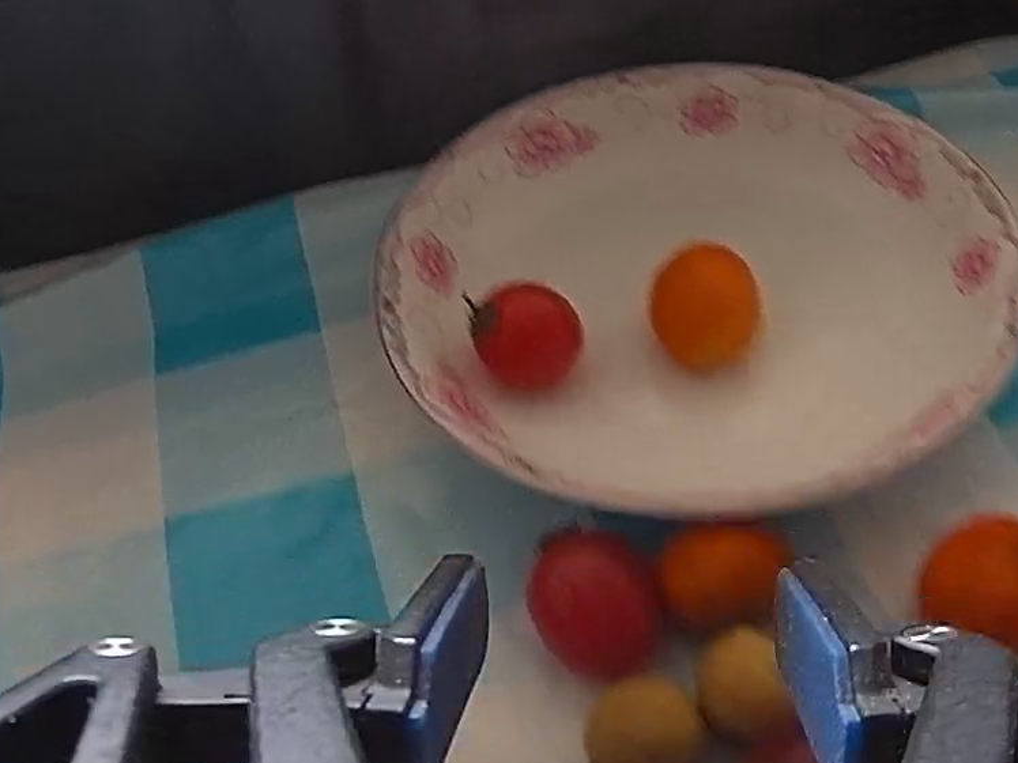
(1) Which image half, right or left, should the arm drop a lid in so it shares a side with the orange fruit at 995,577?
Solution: right
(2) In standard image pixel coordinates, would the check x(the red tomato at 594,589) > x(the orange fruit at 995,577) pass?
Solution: no
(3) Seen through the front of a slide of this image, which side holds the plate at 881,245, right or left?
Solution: right
